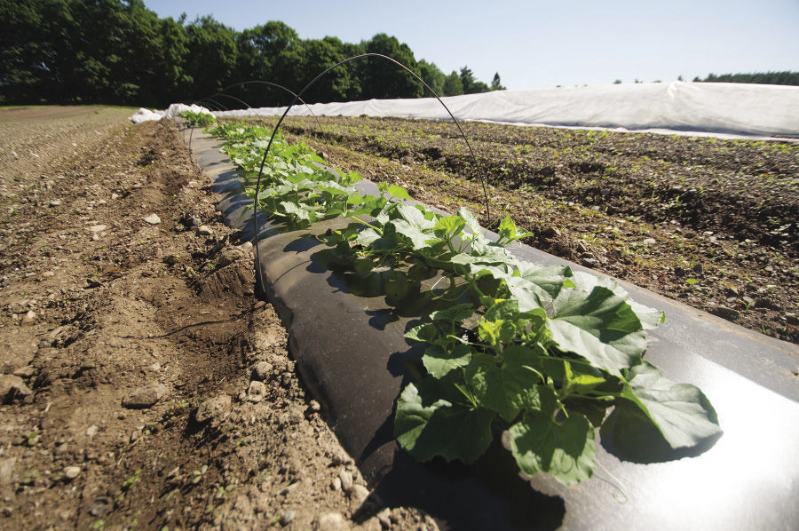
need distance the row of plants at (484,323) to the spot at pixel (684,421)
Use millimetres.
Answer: 654 mm
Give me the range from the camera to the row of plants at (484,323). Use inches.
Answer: 49 in
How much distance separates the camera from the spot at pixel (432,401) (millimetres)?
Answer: 1213 mm
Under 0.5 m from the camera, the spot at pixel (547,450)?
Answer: no
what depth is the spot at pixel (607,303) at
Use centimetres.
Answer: 122 cm
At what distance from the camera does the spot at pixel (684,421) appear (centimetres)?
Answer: 118 cm
